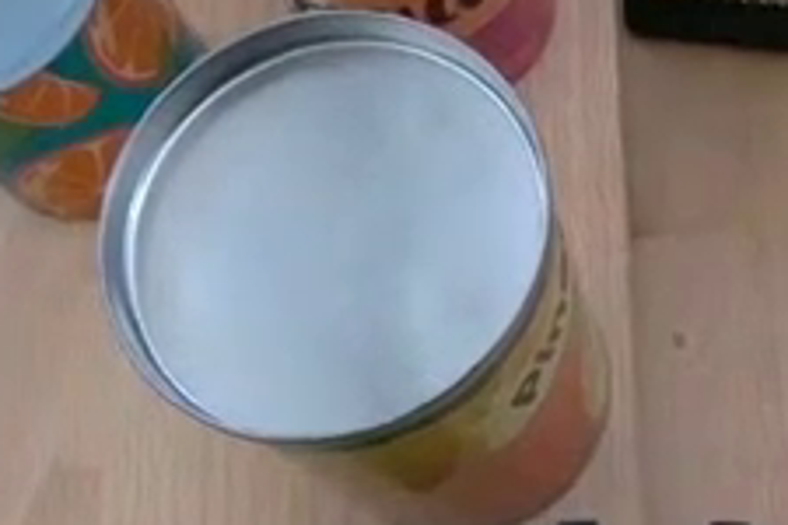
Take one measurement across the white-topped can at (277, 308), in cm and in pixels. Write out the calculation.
Real size: about 6.5 cm
Edge pixels: (127, 355), (556, 224)
Apparent size = sqrt((556 - 127)^2 + (355 - 224)^2) = 449 px
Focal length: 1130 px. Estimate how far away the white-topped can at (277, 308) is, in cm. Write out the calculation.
Distance = focal length * real size / apparent size = 1130 * 6.5 / 449 = 16.4 cm
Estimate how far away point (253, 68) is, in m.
0.175
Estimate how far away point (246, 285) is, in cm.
16.6
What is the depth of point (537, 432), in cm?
19.6
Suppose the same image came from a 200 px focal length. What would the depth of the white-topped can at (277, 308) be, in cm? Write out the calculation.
Distance = focal length * real size / apparent size = 200 * 6.5 / 449 = 2.9 cm
